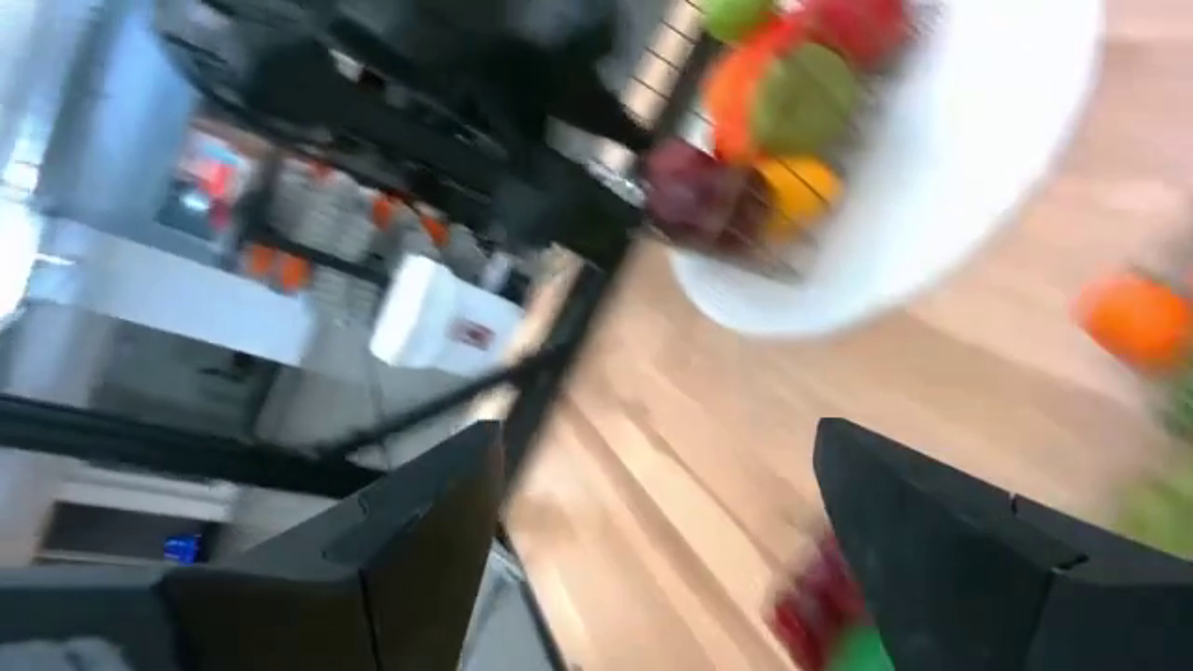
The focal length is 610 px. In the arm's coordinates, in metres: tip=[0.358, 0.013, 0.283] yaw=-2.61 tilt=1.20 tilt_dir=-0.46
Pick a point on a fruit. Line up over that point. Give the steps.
Fruit: pixel (809, 90)
Spot straight below the gripper: (1186, 588)
Error right in the picture: about -0.057 m
Error up in the picture: about 0.321 m
Picture right, in the arm's axes = (cos(yaw), sin(yaw)) = (cos(-2.61), sin(-2.61)) = (-0.862, -0.507)
Picture up, in the arm's axes = (-sin(yaw), cos(yaw)) = (0.507, -0.862)
Move = error right * picture right + error up * picture up = -0.057 * (-0.862, -0.507) + 0.321 * (0.507, -0.862) = (0.212, -0.248) m
New position = tip + move = (0.358, 0.013) + (0.212, -0.248) = (0.570, -0.235) m
Length of the move = sqrt(0.212^2 + (-0.248)^2) = 0.326 m
Lined up before the move (within 0.02 m)? 0.326 >= 0.02, so no
